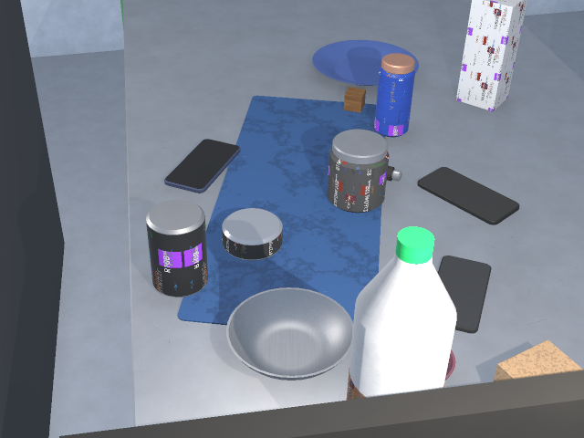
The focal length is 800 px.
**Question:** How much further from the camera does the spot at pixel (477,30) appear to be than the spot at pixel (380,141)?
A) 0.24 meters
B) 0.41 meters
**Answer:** A

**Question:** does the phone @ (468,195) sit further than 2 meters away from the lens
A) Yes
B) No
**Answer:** B

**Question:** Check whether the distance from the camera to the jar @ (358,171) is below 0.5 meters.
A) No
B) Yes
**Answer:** A

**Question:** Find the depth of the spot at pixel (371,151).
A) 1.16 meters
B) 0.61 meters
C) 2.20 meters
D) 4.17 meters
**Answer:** A

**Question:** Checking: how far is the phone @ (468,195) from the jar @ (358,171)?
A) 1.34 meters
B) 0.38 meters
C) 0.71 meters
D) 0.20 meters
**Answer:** D

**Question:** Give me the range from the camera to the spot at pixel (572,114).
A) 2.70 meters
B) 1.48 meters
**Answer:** B

